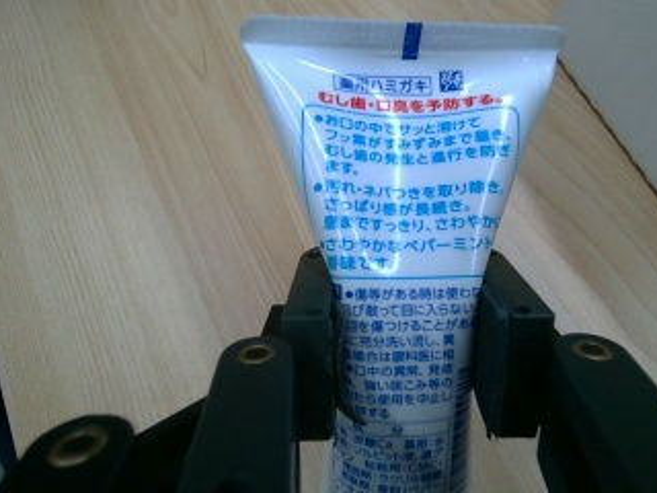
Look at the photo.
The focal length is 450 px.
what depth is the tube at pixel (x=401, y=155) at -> 75 mm
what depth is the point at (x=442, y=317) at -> 78 mm
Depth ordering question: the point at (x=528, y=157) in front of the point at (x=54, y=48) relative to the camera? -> yes
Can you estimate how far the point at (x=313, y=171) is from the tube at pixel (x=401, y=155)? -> 15 mm
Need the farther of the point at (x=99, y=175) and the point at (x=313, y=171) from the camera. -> the point at (x=99, y=175)
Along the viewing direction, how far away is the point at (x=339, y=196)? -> 77 mm
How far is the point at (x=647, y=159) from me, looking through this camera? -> 180 mm
